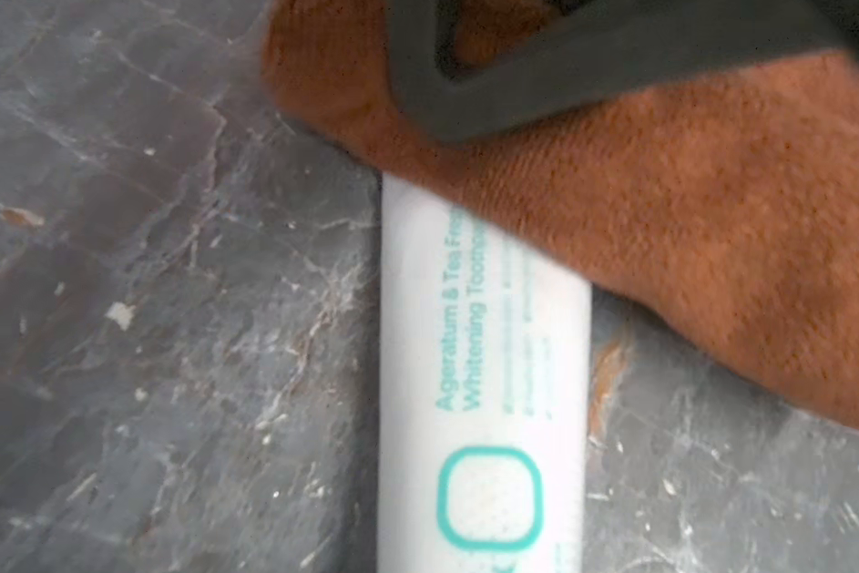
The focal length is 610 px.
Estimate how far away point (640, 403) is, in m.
0.124
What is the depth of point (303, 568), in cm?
9.9
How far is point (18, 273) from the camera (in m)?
0.105
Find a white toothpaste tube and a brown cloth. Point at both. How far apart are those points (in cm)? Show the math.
White toothpaste tube: at (485, 321), depth: about 9.7 cm
Brown cloth: at (746, 199), depth: about 10.0 cm
Difference across the image: about 4.7 cm
Depth difference = 10.0 - 9.7 = 0.3 cm
Distance = sqrt(difference across the image^2 + depth difference^2) = sqrt(4.7^2 + 0.3^2) = 4.7 cm
